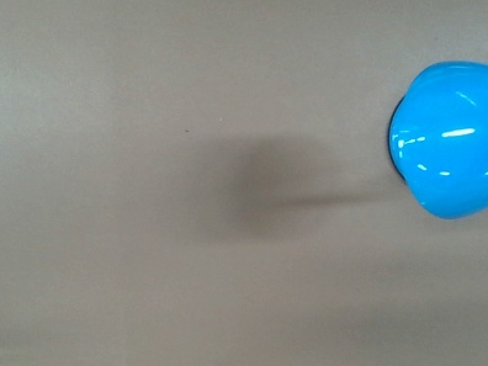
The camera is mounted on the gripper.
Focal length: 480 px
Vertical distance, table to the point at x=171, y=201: 0.0 cm
